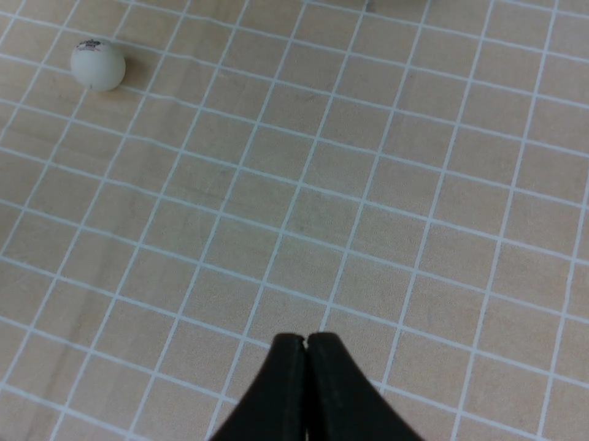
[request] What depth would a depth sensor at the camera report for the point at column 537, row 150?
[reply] Approx. 40.4 cm
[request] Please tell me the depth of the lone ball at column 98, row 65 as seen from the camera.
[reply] Approx. 42.1 cm
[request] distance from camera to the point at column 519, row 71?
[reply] Approx. 42.7 cm
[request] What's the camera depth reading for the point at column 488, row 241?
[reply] Approx. 38.3 cm
